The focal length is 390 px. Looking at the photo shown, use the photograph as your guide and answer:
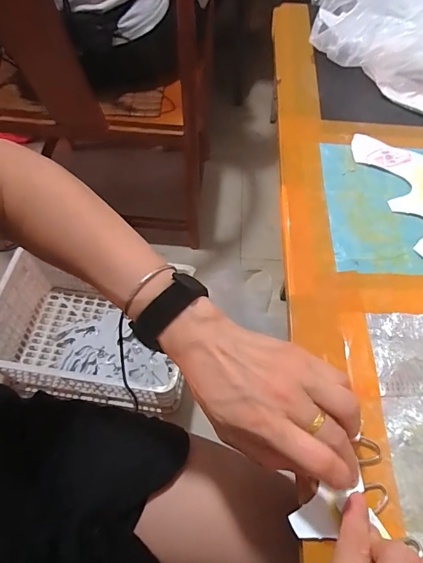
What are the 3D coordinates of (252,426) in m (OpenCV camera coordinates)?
(0.026, 0.093, 0.249)

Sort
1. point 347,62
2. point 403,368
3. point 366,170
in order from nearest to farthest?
point 403,368, point 366,170, point 347,62

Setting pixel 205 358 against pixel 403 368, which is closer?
pixel 205 358

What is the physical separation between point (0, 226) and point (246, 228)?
100.8 centimetres

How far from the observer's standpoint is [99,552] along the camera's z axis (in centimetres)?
35.9

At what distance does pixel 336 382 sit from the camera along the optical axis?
0.260m

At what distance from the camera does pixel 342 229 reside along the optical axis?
391 millimetres

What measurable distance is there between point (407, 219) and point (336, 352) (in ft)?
0.549

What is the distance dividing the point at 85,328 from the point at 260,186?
2.422ft

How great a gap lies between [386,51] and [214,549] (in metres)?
0.580

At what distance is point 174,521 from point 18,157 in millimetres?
354

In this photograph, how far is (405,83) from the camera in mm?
486

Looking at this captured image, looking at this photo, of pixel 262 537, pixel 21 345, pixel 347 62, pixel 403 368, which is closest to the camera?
pixel 403 368

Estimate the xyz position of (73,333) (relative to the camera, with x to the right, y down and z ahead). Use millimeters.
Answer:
(-358, 138, 1035)

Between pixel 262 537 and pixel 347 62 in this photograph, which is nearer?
pixel 262 537

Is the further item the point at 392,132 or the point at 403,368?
the point at 392,132

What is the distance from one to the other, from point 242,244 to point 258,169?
30.7 centimetres

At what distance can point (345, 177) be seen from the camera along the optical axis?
427mm

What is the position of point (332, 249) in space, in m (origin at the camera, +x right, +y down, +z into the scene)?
(0.116, -0.031, 0.375)

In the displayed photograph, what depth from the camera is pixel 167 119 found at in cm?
91.0

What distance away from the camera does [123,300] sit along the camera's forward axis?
303 millimetres

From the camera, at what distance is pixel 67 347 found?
1018 millimetres

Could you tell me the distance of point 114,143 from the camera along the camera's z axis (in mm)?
1469
